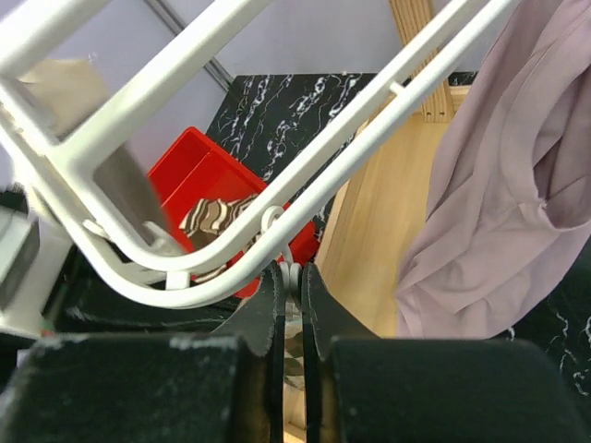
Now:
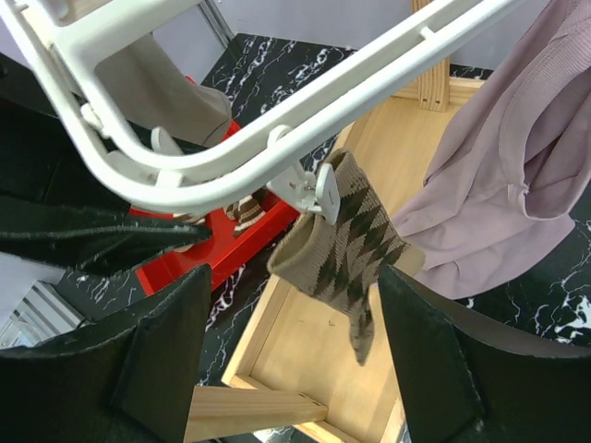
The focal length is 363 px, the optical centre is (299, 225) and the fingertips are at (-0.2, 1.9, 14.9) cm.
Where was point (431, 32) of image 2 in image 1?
[401, 87]
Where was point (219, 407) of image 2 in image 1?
out of view
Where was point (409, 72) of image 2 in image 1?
[385, 132]
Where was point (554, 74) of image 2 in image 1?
[551, 79]
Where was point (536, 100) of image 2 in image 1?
[536, 108]
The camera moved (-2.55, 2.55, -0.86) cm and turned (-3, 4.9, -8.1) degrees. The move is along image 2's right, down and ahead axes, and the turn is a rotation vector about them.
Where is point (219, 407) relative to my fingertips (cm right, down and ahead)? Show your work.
Same point in image 1: out of view, so can't triangulate
Estimated depth ≈ 26.4 cm
Right of the camera ≈ -5.9 cm
Down from the camera ≈ 13.4 cm
From the fingertips = (right, down, depth) − fingertips = (-5.9, 13.4, 26.4) − (-0.2, 1.9, 14.9) = (-5.7, 11.5, 11.5) cm
If I closed now, would that point be between the fingertips? no
